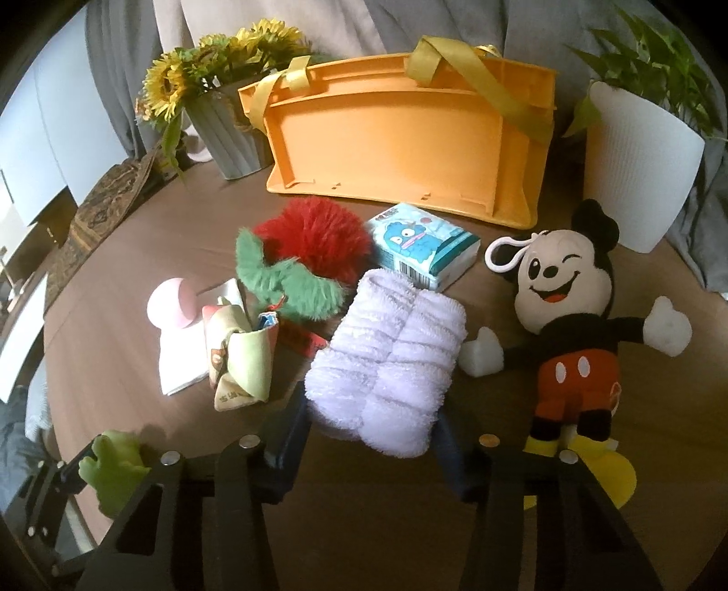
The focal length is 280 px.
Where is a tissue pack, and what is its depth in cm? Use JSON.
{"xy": [423, 246], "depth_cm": 16.7}
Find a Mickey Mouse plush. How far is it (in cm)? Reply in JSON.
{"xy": [569, 318], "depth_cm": 10.7}
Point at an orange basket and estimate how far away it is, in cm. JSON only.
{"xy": [410, 137], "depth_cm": 19.1}
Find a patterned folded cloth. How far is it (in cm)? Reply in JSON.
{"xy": [241, 359], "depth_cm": 12.5}
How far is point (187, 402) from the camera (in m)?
0.144
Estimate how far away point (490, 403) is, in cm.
12.6
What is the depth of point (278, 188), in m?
0.283
